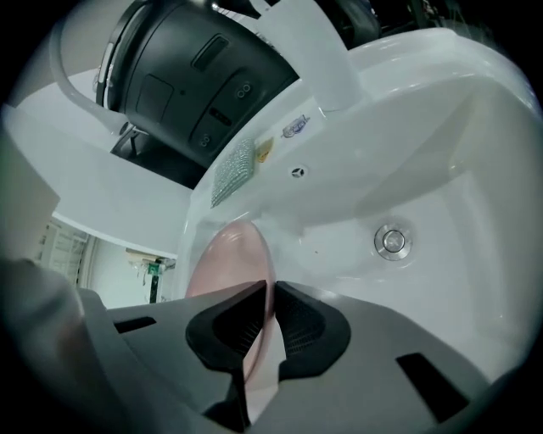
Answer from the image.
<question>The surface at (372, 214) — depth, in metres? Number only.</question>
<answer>0.179</answer>
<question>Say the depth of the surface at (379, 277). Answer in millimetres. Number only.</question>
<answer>153</answer>
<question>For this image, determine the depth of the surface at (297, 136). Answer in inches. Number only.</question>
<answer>5.3</answer>
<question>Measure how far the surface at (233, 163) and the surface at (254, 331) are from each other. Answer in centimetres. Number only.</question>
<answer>22.6</answer>
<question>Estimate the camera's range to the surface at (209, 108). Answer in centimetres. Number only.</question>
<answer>32.4</answer>
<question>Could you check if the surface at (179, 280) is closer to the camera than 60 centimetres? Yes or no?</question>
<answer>yes</answer>
